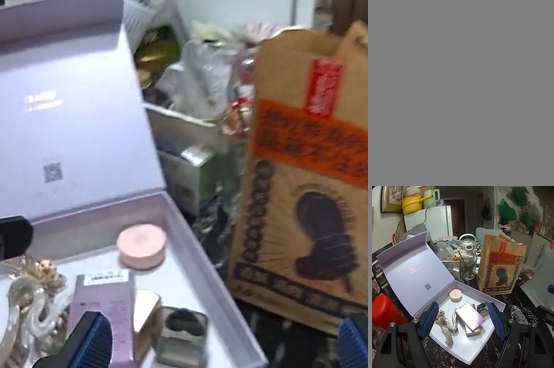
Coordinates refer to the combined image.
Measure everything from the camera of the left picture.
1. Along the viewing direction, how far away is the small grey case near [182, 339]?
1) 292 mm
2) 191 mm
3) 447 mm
1
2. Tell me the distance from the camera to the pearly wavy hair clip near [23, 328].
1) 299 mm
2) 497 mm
1
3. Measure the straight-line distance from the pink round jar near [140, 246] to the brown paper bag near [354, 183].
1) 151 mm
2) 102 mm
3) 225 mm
3
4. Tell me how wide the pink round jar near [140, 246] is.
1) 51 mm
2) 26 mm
1
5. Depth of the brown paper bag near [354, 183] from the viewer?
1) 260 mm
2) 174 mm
1
